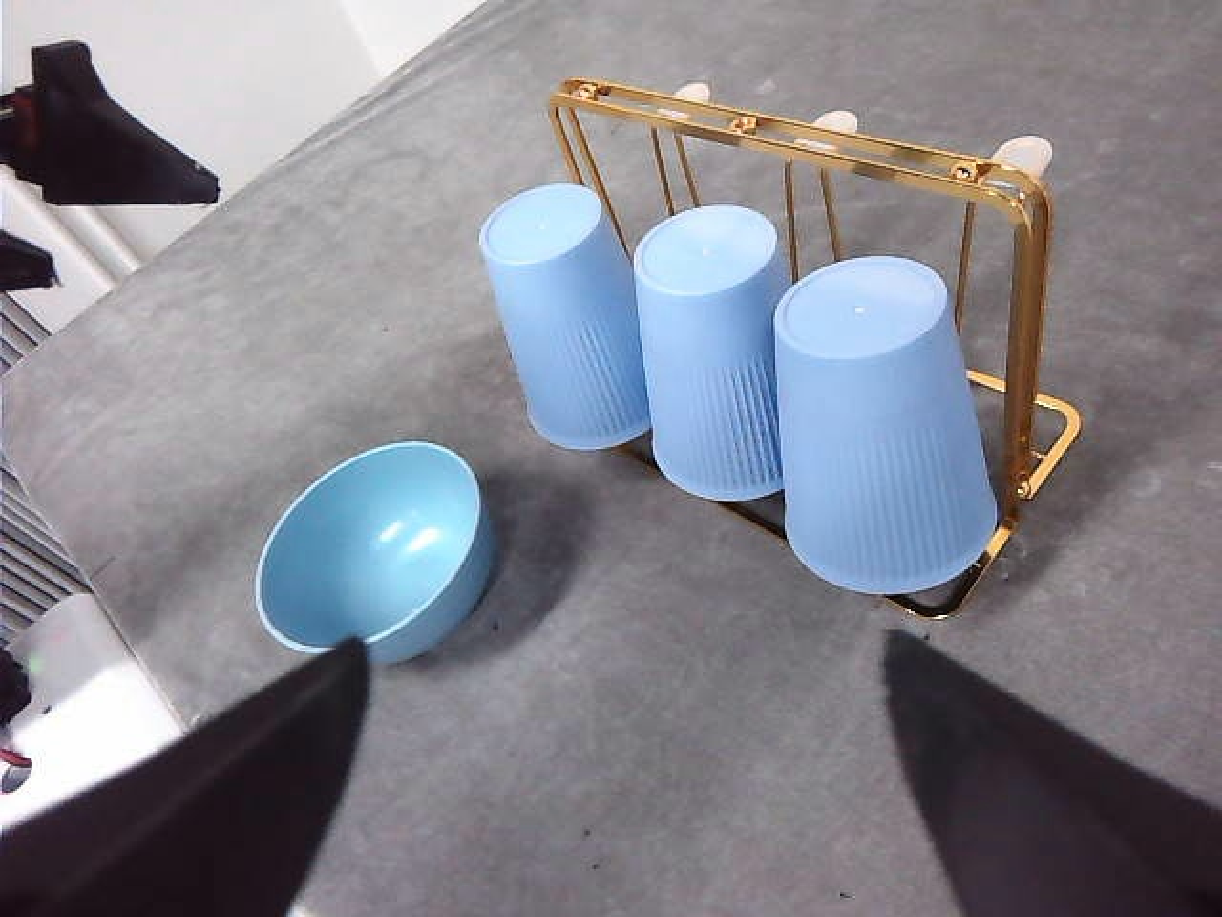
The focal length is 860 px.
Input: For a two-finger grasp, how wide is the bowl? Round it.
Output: 12 cm
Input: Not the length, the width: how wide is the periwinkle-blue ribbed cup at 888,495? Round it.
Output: 7 cm
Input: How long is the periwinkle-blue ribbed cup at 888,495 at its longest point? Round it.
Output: 12 cm
